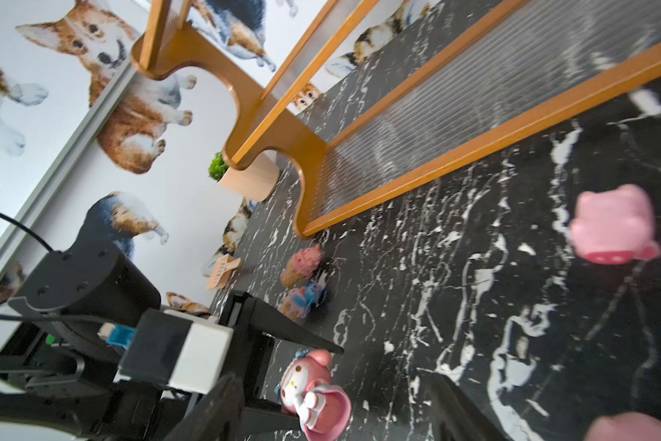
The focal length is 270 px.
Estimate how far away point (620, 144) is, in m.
0.18
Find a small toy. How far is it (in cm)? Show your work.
Pixel: (613, 223)
Edge pixels: (606, 191), (619, 263)
Size in pixels = √((619 - 606)² + (263 - 191)²) = 73 px
Actual size ≈ 3.7 cm
Depth = focal length · actual size / size in pixels = 270 · 3.7 / 73 = 13.7 cm
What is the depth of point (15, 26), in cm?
57.6
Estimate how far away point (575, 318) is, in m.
0.16
